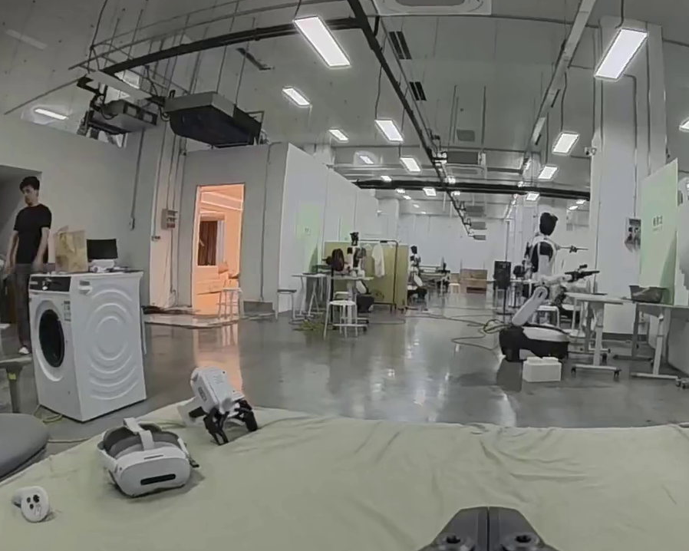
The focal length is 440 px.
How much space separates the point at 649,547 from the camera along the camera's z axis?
47.7 cm

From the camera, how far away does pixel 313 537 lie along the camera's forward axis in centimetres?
63.7

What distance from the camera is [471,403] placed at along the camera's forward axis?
9.558 feet

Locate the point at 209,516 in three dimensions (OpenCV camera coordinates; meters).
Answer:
(-0.271, 0.414, 0.701)

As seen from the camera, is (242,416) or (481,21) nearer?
(242,416)

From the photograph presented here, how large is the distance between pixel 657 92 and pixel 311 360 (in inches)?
245.76

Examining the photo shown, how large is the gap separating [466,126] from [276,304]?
16.202 feet

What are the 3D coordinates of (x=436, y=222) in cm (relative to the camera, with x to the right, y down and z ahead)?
(161.1, -97.0, 768.3)

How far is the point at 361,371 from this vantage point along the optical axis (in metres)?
3.945

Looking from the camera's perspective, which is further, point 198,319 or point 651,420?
point 198,319

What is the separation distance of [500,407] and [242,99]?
7.020m

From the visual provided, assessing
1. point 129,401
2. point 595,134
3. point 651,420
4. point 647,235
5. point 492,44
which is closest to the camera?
point 651,420

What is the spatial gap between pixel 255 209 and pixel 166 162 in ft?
6.442

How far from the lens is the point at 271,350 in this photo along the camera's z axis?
4.883 m

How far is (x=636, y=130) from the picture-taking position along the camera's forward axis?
5.258 meters

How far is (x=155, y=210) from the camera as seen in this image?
7386mm

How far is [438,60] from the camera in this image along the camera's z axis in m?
7.459

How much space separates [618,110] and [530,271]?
3566mm

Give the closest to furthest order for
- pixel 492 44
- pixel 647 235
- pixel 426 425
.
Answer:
pixel 426 425 < pixel 647 235 < pixel 492 44

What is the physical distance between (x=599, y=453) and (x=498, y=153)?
25.672 ft

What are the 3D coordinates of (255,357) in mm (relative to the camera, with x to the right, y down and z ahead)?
(-951, 822, 4488)

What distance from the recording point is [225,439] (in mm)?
1062
